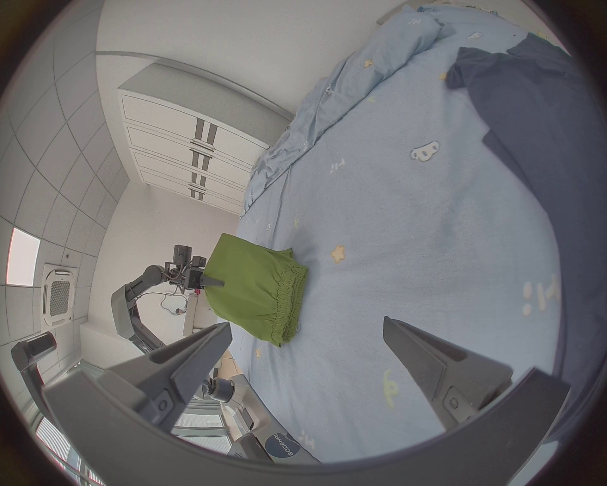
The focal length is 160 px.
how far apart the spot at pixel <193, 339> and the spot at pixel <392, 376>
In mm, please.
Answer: Around 233 mm.
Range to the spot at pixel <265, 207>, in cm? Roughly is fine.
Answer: Around 84 cm.
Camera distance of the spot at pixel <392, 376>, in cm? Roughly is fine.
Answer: Around 16 cm.
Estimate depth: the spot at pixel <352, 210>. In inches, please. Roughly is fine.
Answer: Around 12 in.
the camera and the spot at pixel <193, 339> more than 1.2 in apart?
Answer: Yes.
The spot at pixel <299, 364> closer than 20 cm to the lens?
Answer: No.
